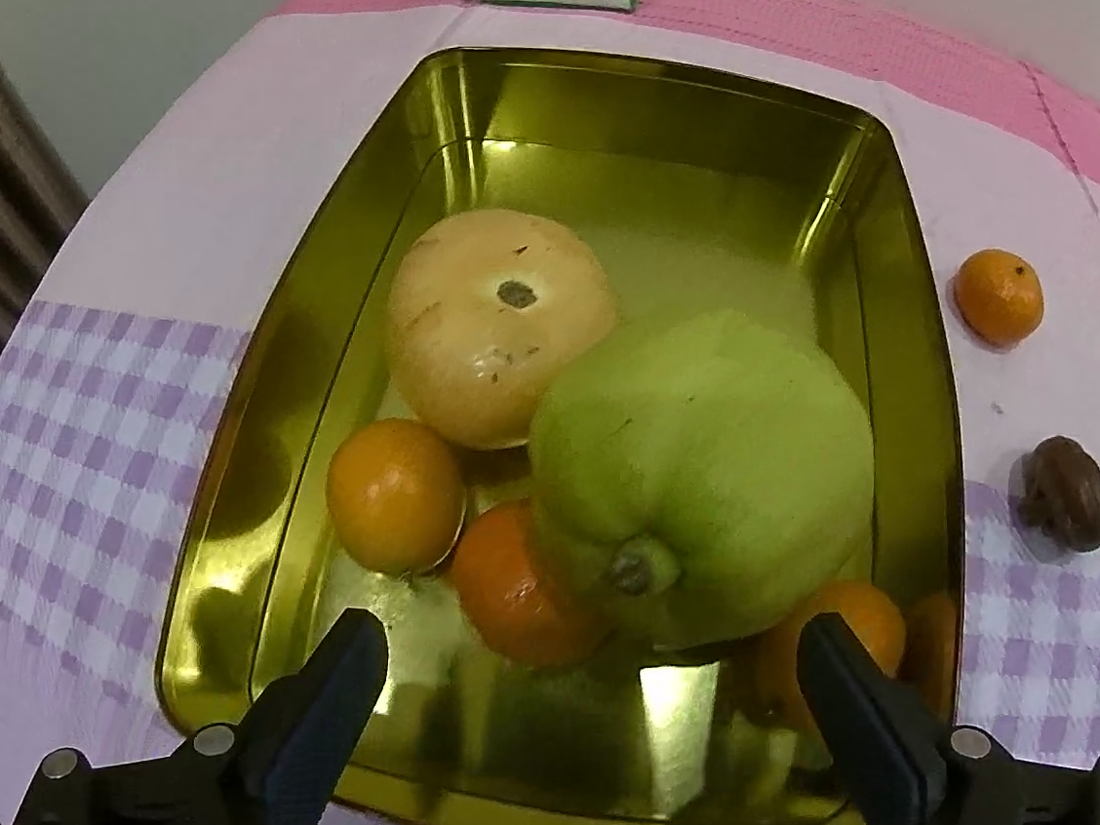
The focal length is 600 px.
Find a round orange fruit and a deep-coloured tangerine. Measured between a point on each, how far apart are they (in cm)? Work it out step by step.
Round orange fruit: at (393, 496), depth ≈ 13.5 cm
Deep-coloured tangerine: at (515, 589), depth ≈ 12.7 cm
Difference in the image plane ≈ 3.6 cm
Depth difference = 13.5 - 12.7 = 0.8 cm
Total distance = √(difference in the image plane² + depth difference²) = √(3.6² + 0.8²) = 3.7 cm
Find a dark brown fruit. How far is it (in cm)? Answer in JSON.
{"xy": [1066, 493], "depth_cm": 14.8}
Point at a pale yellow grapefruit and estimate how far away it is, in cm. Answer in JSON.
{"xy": [500, 326], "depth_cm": 13.5}
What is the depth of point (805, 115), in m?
0.19
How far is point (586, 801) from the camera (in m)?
0.14
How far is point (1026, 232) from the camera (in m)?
0.23
